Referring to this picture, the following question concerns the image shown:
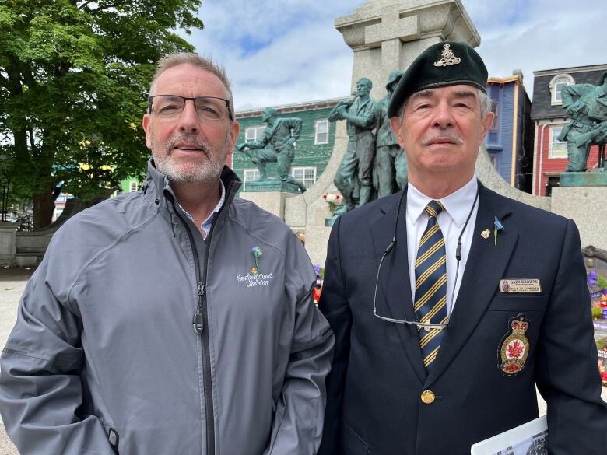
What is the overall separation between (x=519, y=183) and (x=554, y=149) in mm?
2942

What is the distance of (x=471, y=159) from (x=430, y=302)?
0.50m

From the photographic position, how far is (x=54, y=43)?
11.2 m

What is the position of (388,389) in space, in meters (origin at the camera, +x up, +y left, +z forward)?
(-0.51, -0.27, 1.48)

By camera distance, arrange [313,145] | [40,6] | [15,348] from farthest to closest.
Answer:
1. [313,145]
2. [40,6]
3. [15,348]

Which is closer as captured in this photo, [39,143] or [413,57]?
[413,57]

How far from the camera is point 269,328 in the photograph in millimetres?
1507

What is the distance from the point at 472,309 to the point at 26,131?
15704 mm

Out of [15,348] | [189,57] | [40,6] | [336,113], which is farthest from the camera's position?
[40,6]

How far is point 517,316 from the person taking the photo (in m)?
1.42

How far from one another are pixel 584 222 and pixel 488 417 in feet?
21.8

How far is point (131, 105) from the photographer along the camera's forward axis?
12.4 m

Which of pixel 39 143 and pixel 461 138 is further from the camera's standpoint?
pixel 39 143

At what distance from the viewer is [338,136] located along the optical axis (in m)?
10.3

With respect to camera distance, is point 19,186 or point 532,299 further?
point 19,186

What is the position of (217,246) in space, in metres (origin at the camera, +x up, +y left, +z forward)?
(-0.06, 0.29, 1.58)

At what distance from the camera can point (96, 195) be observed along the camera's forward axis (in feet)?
46.1

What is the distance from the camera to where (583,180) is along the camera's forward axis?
23.1 ft

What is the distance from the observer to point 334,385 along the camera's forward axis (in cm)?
172

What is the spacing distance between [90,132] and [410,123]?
1245 centimetres

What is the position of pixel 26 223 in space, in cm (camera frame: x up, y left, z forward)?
(15, 1091, 1855)

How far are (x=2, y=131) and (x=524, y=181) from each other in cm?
2788

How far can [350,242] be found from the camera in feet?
5.63
